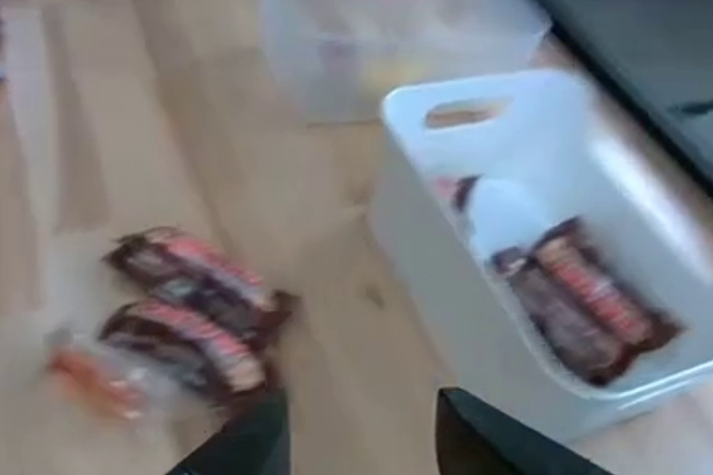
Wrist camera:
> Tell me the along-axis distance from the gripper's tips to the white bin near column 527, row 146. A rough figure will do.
305 millimetres
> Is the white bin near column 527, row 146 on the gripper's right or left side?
right
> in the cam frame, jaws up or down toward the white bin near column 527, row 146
up
